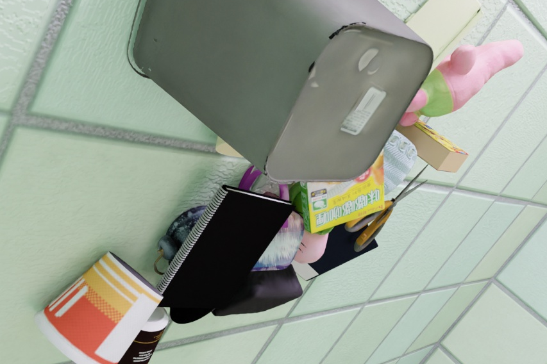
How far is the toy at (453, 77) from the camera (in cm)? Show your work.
Endpoints: (402, 126), (508, 39)
Actual size ≈ 22.9 cm
Size in the image = √((508 − 402)² + (126 − 39)²) = 137 px
Focal length ≈ 590 px
Distance = focal length × actual size ÷ size in the image = 590 × 22.9 ÷ 137 = 98.6 cm
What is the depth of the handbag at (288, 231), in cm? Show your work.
Endpoints: (253, 166), (269, 270)
Actual size ≈ 16.3 cm
Size in the image = √((269 − 253)² + (270 − 166)²) = 105 px
Distance = focal length × actual size ÷ size in the image = 590 × 16.3 ÷ 105 = 91.6 cm
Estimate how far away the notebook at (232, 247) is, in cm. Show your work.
Endpoints: (259, 194), (181, 308)
Actual size ≈ 19.8 cm
Size in the image = √((259 − 181)² + (308 − 194)²) = 138 px
Distance = focal length × actual size ÷ size in the image = 590 × 19.8 ÷ 138 = 84.7 cm
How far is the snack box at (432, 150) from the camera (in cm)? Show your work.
Endpoints: (398, 125), (459, 168)
Actual size ≈ 13.5 cm
Size in the image = √((459 − 398)² + (168 − 125)²) = 75 px
Distance = focal length × actual size ÷ size in the image = 590 × 13.5 ÷ 75 = 106.2 cm
